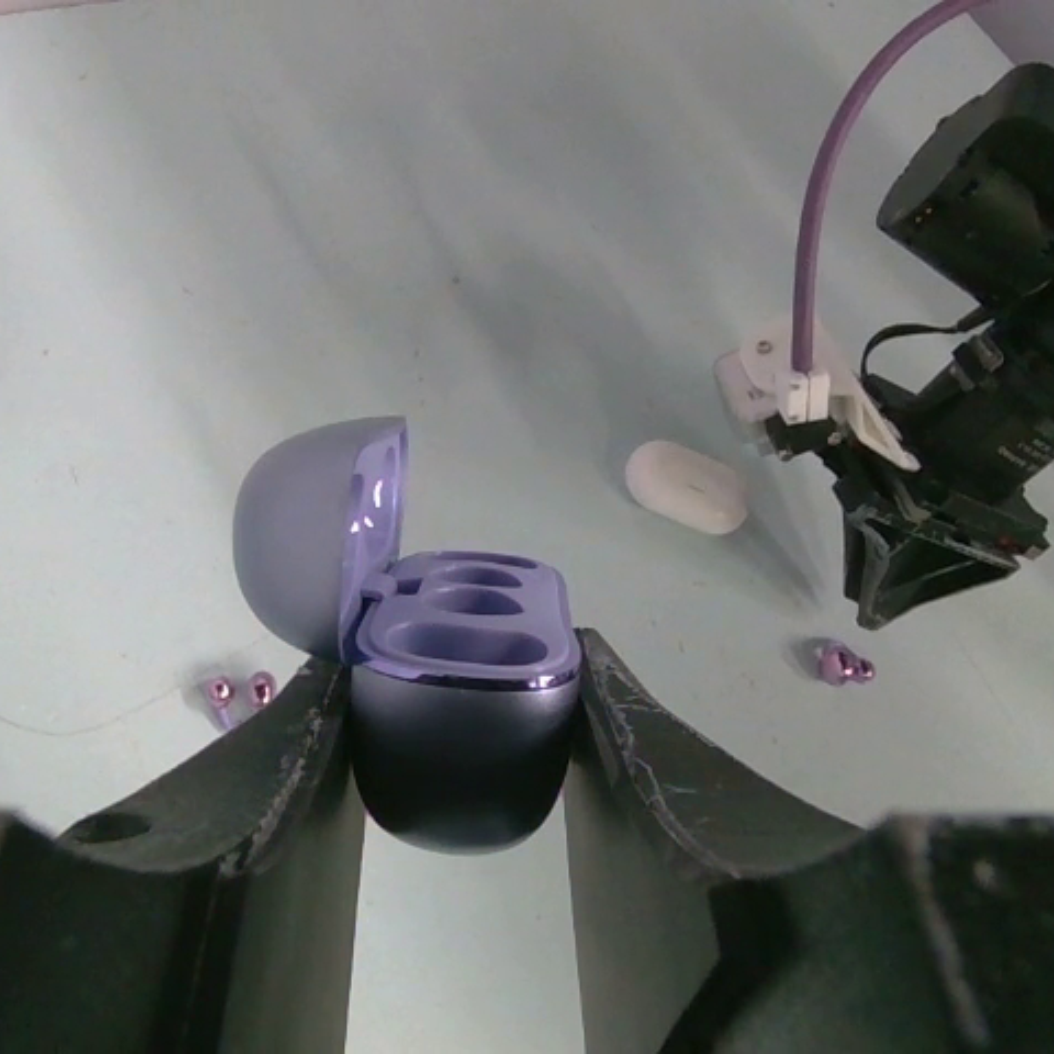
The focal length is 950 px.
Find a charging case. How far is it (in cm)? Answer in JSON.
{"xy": [440, 624], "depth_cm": 11.4}
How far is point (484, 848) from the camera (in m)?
0.115
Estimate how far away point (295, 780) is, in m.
0.088
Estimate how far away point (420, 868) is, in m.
0.389
